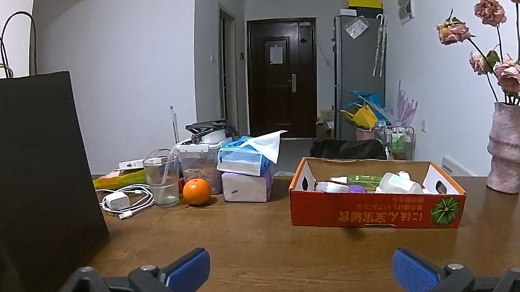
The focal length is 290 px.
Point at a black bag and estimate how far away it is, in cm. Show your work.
Location: (328, 149)
Opposite edges: (311, 149), (384, 149)
Size in pixels = 384 - 311 = 73 px
Physical size ≈ 46.0 cm
Depth = focal length * physical size / size in pixels = 290 * 46.0 / 73 = 182.7 cm
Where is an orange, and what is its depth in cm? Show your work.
Location: (195, 192)
Opposite edges: (196, 178), (196, 205)
Size in pixels = 205 - 178 = 27 px
Physical size ≈ 6.0 cm
Depth = focal length * physical size / size in pixels = 290 * 6.0 / 27 = 64.4 cm
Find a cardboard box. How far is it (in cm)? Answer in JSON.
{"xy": [313, 208], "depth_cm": 51.1}
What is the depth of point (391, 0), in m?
2.478
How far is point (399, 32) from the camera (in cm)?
235.2
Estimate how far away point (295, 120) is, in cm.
491.0
